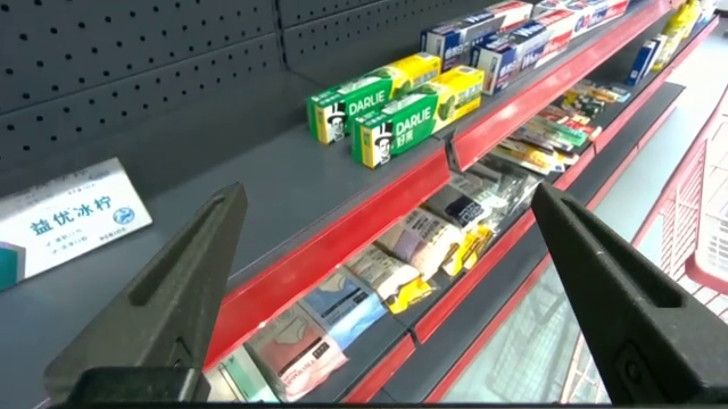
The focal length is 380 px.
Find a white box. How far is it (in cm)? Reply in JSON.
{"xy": [68, 222], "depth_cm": 30.3}
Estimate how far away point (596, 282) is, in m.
0.099
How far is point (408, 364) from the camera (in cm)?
108.4
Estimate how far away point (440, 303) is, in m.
0.777
